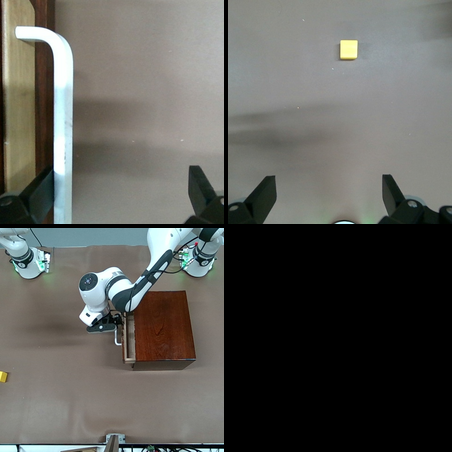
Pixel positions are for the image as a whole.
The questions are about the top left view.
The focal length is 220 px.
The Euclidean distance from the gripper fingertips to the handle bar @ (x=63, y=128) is 65 mm.
